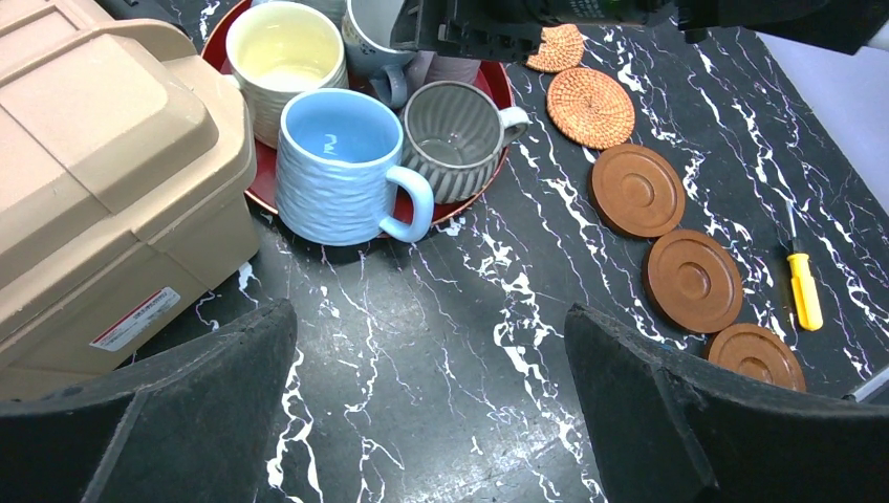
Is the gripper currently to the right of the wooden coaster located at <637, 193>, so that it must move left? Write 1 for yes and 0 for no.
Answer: 0
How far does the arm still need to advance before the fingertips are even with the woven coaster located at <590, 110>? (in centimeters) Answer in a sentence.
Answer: Along the tool axis, the woven coaster located at <590, 110> sits beyond the tool tip by 36.9 cm.
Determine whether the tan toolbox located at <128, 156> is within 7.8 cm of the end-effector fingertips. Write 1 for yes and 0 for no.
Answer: 0
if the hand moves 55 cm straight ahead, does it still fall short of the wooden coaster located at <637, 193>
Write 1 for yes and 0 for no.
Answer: 0
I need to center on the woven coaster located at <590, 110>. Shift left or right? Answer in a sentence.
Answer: For alignment with the woven coaster located at <590, 110>, the direction of travel is right.
